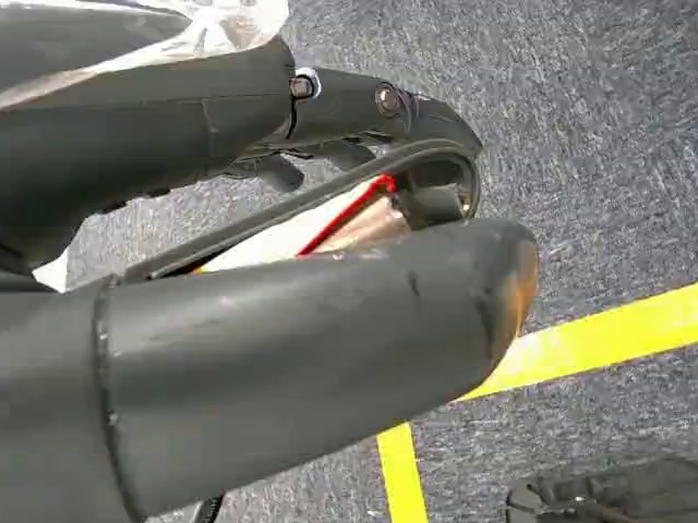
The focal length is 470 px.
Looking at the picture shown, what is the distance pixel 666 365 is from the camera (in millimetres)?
486

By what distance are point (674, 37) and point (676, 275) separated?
0.955 feet

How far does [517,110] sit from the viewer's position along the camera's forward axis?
2.118 feet

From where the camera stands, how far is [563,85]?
0.616m

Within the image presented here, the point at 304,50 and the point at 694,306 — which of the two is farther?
the point at 304,50

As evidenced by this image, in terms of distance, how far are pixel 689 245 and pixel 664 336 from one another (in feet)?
0.336

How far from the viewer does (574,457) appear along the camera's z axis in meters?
0.518

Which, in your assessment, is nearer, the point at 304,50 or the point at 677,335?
the point at 677,335

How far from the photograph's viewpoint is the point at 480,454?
1.897ft

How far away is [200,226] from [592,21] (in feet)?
2.596

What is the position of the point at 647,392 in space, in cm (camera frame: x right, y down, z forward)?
(32.1, 14.2, 49.2)

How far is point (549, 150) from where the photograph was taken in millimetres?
609

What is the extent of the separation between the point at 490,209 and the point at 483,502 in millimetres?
377

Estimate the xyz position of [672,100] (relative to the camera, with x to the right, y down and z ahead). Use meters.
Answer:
(0.379, -0.189, 0.535)

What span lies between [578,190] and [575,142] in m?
0.066

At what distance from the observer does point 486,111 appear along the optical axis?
2.205ft

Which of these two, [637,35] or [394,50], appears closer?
[637,35]

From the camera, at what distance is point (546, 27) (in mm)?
646

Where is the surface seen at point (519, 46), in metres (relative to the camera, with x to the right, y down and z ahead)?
(0.246, -0.310, 0.665)

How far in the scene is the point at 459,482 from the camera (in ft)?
1.922

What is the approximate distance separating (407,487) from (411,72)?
2.077 feet
